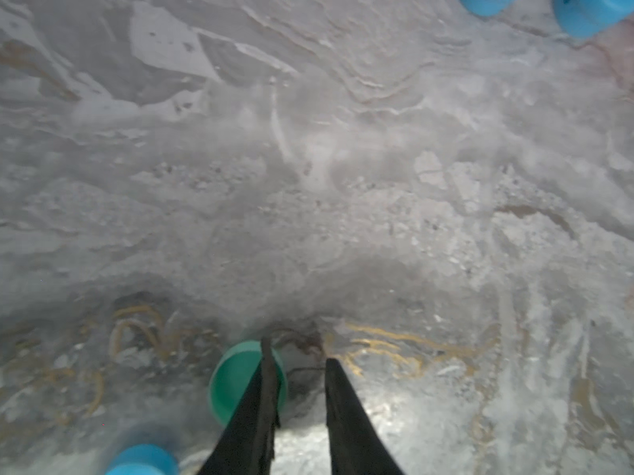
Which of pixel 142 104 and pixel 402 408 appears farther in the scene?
pixel 402 408

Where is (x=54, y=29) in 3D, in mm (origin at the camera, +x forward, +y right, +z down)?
(81, -89, -66)

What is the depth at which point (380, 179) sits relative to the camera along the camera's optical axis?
103 mm

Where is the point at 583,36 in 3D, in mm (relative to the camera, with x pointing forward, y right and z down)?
(115, 111, -79)

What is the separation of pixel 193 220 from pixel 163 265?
0.018 meters

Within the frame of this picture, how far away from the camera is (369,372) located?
0.344ft

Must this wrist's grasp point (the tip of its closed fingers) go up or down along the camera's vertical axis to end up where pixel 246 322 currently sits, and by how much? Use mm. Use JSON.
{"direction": "up", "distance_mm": 17}

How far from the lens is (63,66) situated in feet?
0.269

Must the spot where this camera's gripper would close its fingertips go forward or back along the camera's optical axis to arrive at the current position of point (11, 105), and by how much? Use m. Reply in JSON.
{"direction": "back", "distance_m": 0.018}

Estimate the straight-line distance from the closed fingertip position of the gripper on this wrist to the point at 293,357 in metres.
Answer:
0.006

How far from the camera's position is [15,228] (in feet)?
0.268

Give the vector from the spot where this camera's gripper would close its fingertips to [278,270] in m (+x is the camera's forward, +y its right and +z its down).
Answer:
(0.000, -0.008, -0.034)

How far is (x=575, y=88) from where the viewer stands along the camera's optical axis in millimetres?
116

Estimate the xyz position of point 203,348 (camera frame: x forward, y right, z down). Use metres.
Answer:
(0.094, -0.040, 0.037)

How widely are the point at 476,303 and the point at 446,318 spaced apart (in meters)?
0.014

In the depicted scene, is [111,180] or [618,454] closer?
[111,180]

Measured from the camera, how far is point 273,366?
0.089 m

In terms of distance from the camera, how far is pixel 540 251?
0.381 feet

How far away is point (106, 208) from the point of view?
8.6 centimetres

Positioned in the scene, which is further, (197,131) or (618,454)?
(618,454)

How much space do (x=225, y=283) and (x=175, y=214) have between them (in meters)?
0.029

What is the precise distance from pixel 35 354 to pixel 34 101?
7.9 cm

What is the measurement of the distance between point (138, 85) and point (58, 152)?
34 millimetres

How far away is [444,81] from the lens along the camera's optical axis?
0.106 metres

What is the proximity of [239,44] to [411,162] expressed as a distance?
76mm
